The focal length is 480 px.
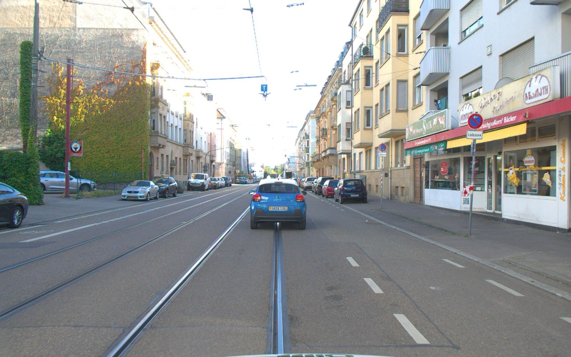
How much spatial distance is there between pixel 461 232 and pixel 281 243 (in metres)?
5.64

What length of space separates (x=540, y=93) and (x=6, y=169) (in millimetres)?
22430

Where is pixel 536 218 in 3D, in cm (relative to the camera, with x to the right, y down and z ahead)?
(739, 123, 1442)

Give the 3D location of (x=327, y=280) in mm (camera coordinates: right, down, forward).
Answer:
(577, 1555, 7490)

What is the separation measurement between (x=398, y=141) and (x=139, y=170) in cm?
2533

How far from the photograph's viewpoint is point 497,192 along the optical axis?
18901 millimetres

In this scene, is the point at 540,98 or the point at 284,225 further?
the point at 284,225

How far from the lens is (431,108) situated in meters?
24.5

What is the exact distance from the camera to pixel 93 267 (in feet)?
27.7

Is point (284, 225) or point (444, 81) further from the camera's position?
point (444, 81)

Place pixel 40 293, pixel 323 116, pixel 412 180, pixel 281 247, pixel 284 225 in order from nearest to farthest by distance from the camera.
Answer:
pixel 40 293
pixel 281 247
pixel 284 225
pixel 412 180
pixel 323 116

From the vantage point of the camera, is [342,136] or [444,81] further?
[342,136]

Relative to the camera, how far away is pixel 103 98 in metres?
45.2

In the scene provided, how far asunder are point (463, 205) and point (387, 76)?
475 inches

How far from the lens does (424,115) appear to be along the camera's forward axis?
84.1 ft

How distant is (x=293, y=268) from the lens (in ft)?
27.8

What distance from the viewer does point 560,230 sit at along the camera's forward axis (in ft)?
43.2

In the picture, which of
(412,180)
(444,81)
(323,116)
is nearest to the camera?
(444,81)

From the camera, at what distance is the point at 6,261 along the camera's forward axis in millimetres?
8961

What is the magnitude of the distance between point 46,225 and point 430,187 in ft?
56.9

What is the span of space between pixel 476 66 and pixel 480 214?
5.53 m

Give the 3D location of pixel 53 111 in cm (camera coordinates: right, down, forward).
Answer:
(-2215, -575, 4497)

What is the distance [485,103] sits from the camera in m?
15.4
